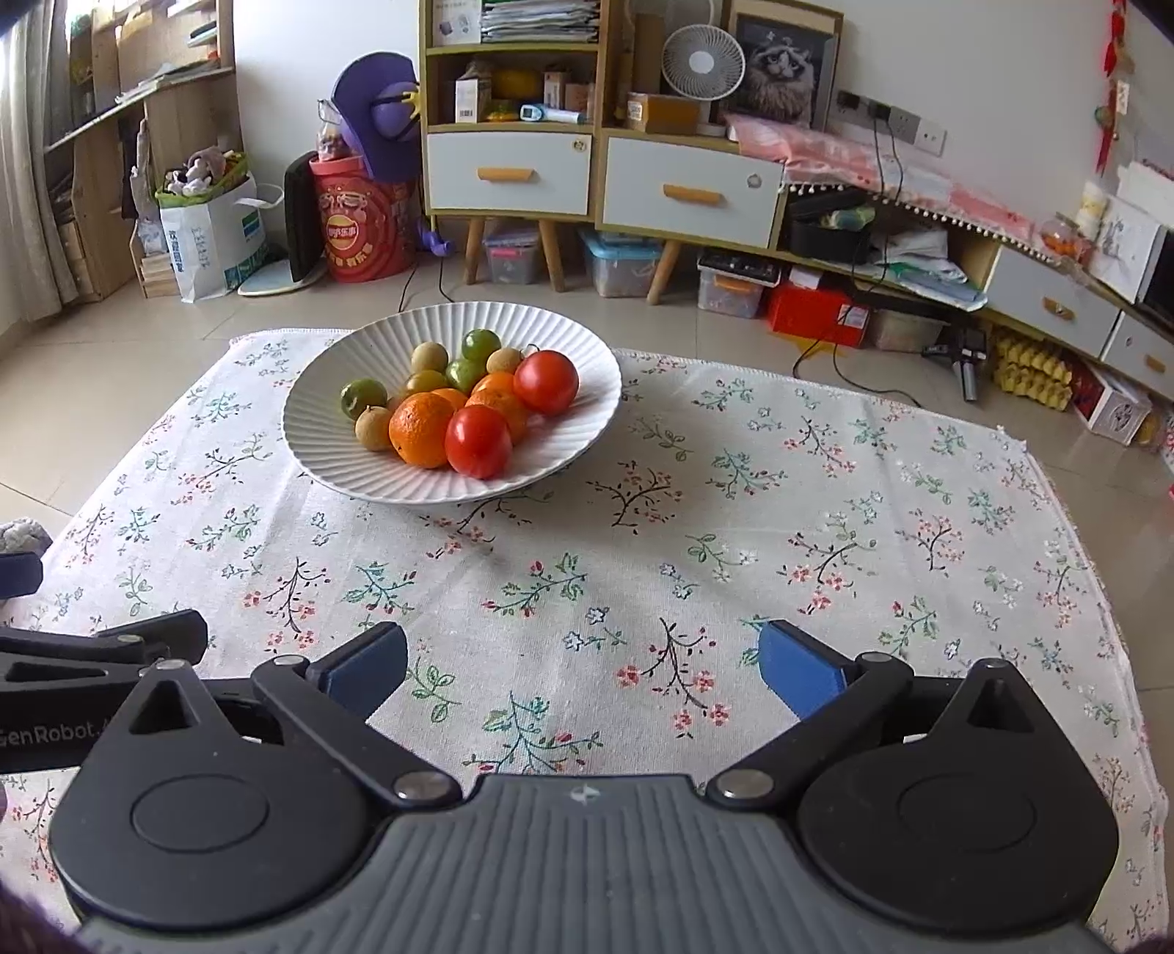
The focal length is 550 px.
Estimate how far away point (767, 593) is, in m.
0.265
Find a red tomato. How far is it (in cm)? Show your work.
Pixel: (478, 445)
Edge pixels: (471, 476), (486, 406)
Size in pixels = √((486 − 471)² + (476 − 406)²) = 72 px
Physical size ≈ 3.4 cm
Depth = focal length × physical size ÷ size in pixels = 550 × 3.4 ÷ 72 = 26.0 cm
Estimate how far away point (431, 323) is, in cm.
37.1
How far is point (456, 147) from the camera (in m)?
0.936
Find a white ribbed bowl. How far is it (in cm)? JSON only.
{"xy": [315, 428], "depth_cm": 28.8}
